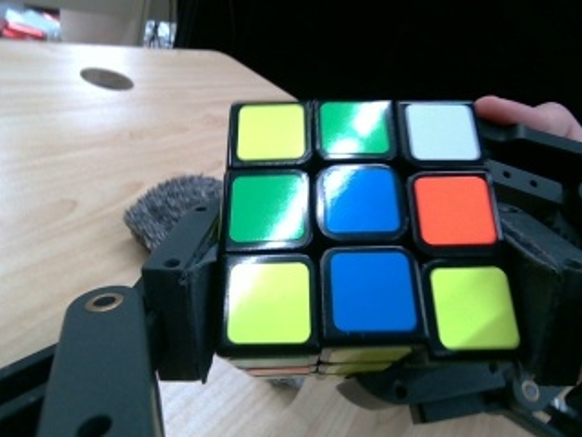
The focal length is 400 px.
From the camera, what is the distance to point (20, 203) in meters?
0.240

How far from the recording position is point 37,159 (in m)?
0.275

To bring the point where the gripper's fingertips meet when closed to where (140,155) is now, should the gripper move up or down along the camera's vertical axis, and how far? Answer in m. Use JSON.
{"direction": "up", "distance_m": 0.052}

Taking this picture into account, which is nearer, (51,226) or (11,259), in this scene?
(11,259)

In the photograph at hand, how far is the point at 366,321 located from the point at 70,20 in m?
2.215

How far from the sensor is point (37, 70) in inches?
14.62

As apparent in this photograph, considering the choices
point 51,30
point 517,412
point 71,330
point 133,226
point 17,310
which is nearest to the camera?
point 71,330

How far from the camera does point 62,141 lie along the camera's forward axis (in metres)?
0.302

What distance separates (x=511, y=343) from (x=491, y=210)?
1.03 inches

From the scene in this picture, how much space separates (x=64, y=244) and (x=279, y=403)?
0.146 metres

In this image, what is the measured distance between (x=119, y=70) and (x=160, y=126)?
11.9 centimetres

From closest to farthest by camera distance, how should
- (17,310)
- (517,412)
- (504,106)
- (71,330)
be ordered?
(71,330), (517,412), (504,106), (17,310)

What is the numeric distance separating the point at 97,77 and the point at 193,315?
1.328 feet

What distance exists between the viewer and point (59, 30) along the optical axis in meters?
1.896

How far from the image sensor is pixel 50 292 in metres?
0.201

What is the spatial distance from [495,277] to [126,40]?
1.991 m

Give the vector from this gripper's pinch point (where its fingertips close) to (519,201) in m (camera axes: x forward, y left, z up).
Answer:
(0.027, -0.067, 0.008)

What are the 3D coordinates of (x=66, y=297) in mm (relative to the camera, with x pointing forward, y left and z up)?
(202, 112, -40)

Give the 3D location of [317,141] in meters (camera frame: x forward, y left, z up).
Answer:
(0.090, -0.006, 0.018)

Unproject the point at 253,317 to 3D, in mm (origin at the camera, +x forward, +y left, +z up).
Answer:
(76, 7, -19)

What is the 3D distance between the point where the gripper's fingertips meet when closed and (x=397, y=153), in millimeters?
30

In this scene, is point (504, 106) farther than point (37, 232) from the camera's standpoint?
No

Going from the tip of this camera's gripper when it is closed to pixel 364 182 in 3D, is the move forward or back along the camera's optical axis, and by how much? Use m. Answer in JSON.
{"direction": "back", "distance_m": 0.027}

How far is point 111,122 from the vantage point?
0.347 meters

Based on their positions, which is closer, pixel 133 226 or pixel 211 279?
pixel 211 279

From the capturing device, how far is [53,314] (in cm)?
19.2

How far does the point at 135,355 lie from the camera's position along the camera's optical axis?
59 millimetres
